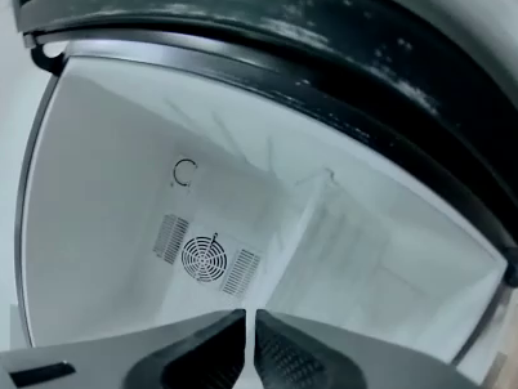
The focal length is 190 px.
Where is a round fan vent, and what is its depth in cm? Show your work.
Pixel: (202, 254)
Edges: (182, 258), (226, 258)
Size in pixels = 226 − 182 = 44 px
Real size ≈ 7.7 cm
Depth = focal length × real size ÷ size in pixels = 190 × 7.7 ÷ 44 = 33.2 cm
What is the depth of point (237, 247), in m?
0.312
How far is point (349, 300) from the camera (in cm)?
26.4
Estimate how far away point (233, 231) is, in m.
0.310
